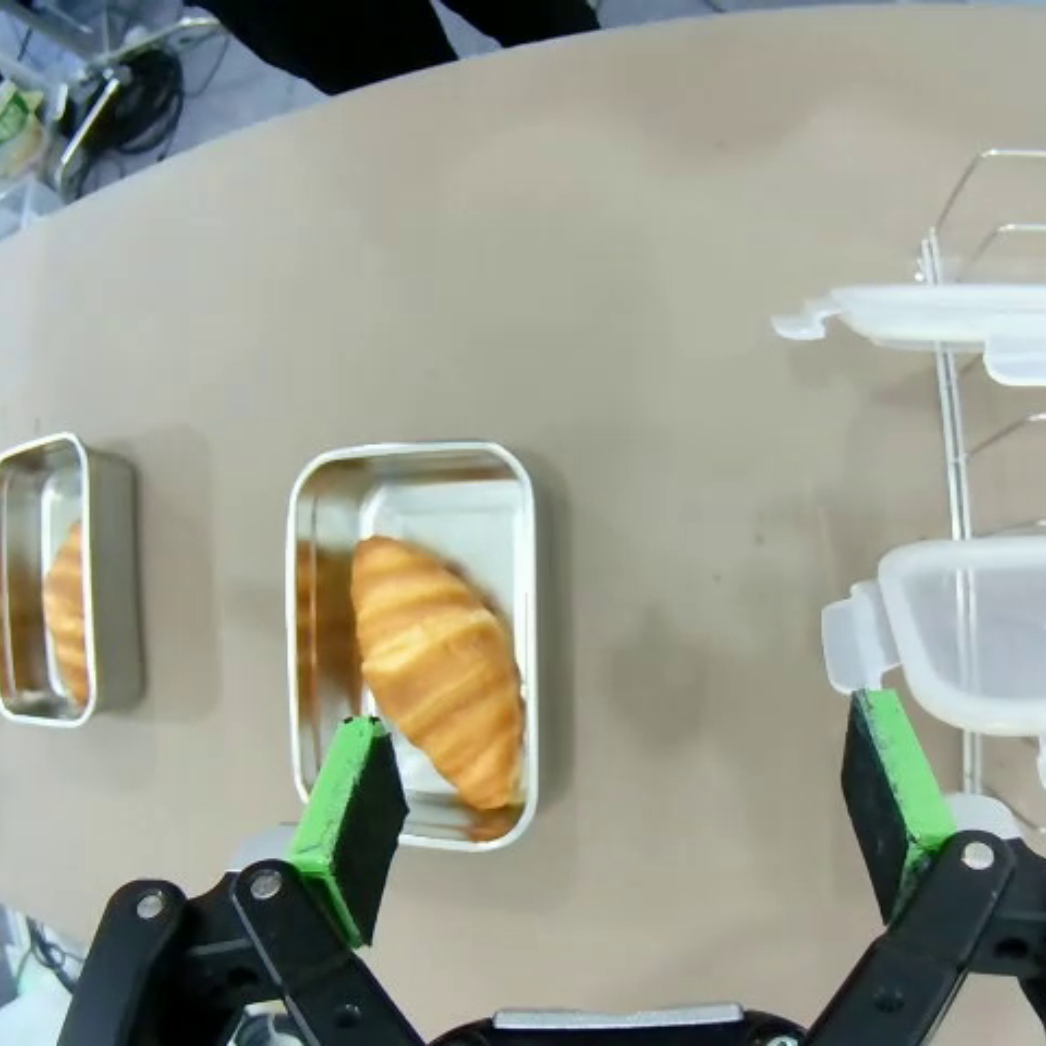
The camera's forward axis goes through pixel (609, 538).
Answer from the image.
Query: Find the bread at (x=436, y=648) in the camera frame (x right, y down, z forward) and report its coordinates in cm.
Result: [-7.8, 5.0, 35.7]
